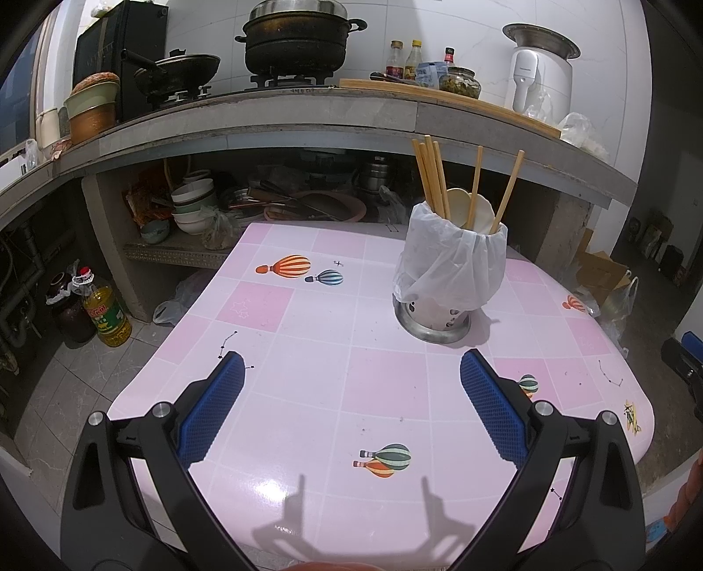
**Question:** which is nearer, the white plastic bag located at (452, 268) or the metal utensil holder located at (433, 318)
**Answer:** The white plastic bag.

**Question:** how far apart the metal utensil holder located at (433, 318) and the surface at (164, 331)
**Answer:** 1.044 m.

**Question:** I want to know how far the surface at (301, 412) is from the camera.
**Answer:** 0.261 m.

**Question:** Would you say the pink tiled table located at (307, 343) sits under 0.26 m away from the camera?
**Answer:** No.

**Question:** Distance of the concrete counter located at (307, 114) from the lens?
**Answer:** 0.399 m.

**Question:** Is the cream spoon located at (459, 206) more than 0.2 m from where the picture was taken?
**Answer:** Yes.

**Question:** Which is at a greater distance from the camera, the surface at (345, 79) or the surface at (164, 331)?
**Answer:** The surface at (164, 331).

